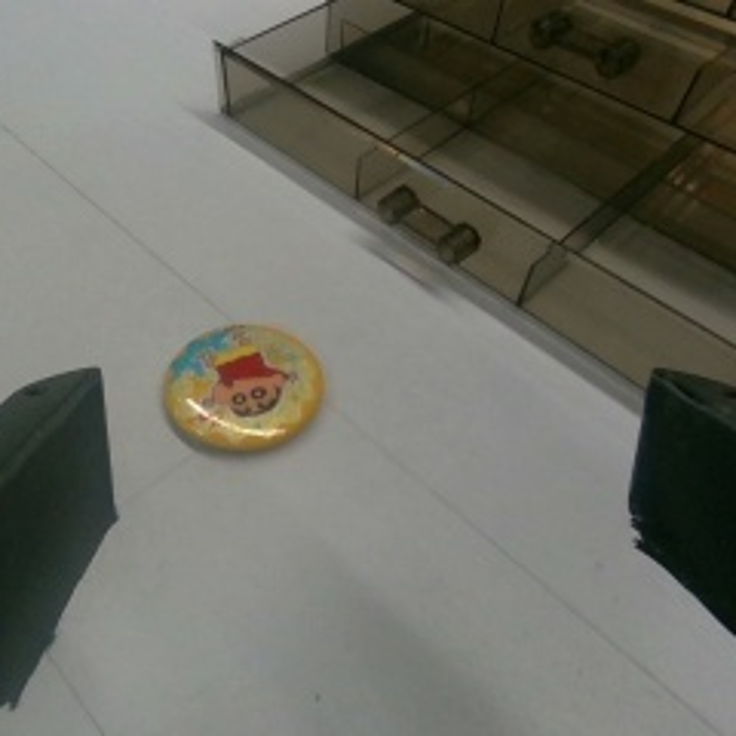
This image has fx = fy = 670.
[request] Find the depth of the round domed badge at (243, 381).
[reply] I'd estimate 18.4 cm.
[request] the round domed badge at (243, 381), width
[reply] I'd say 4.3 cm.
